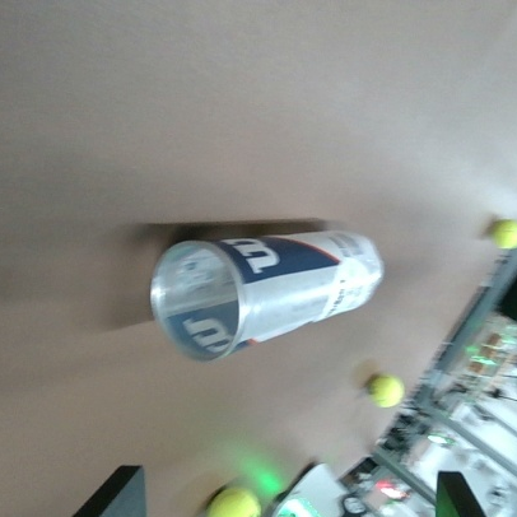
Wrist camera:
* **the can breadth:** 68 millimeters
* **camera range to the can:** 334 millimeters
